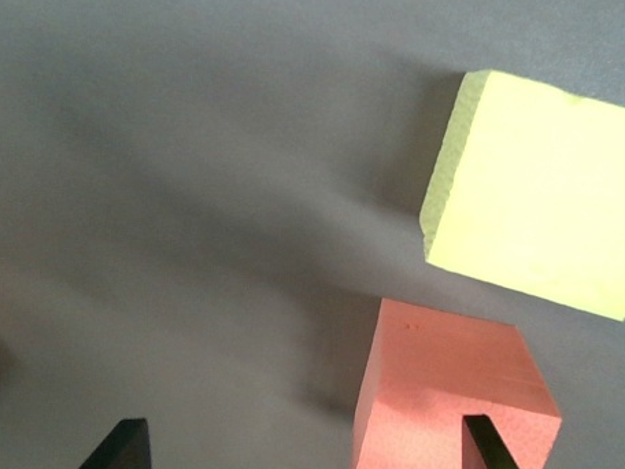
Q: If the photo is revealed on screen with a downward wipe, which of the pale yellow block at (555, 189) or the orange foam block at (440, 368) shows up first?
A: the pale yellow block
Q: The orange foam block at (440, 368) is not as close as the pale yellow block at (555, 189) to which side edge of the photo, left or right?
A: right
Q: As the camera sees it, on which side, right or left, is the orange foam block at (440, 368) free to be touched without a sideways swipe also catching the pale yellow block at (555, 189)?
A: left
